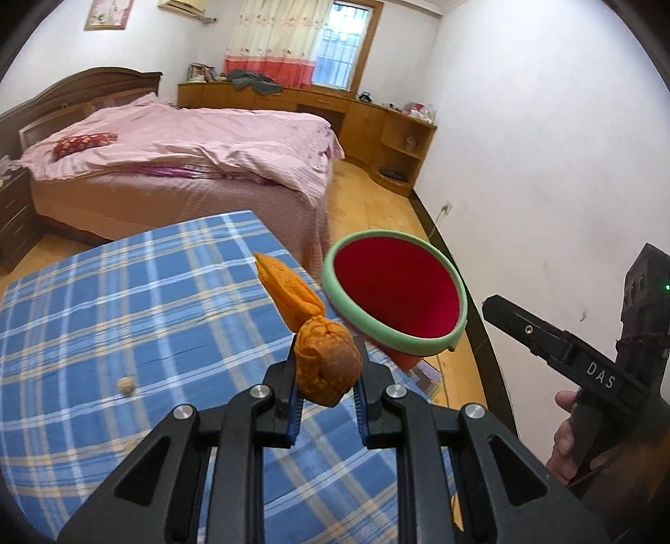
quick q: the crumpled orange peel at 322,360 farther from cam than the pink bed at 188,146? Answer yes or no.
no
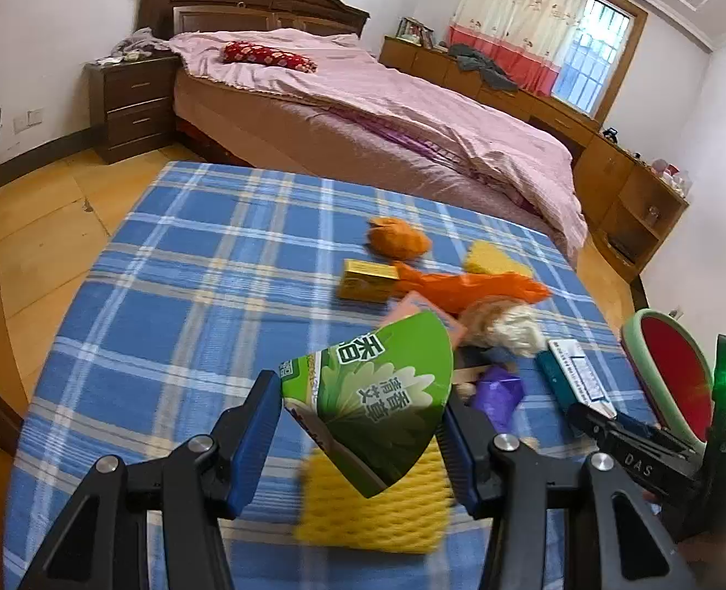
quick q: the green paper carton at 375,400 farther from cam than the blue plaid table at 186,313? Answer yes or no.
no
